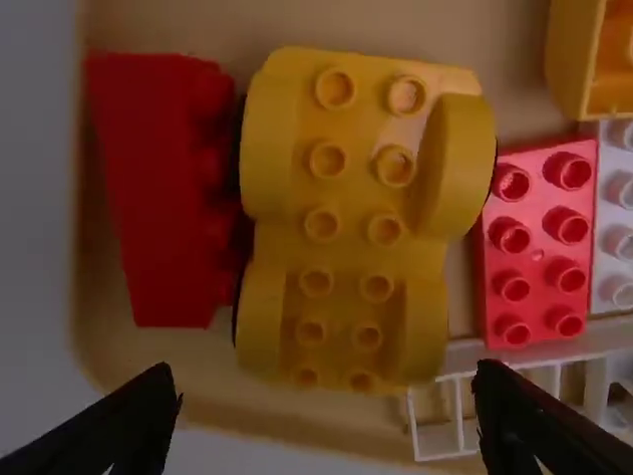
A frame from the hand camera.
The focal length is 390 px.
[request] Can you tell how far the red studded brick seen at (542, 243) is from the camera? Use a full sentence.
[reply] From the lens, the red studded brick seen at (542, 243) is about 4.4 inches away.
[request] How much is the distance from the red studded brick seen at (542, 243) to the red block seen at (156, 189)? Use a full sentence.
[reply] The 3D distance between the red studded brick seen at (542, 243) and the red block seen at (156, 189) comes to 4.1 inches.
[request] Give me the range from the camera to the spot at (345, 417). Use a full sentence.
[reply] The z-distance from the camera to the spot at (345, 417) is 5.9 inches.
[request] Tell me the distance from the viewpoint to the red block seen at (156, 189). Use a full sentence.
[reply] The red block seen at (156, 189) lies at roughly 3.5 inches from the camera.
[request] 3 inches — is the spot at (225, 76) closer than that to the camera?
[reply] No
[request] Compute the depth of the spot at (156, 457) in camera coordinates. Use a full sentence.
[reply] The spot at (156, 457) lies at roughly 3.3 inches from the camera.
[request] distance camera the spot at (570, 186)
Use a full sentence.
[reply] The distance between the lens and the spot at (570, 186) is 4.1 inches.
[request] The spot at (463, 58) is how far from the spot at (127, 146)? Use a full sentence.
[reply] The segment joining the spot at (127, 146) and the spot at (463, 58) has a length of 3.4 inches.
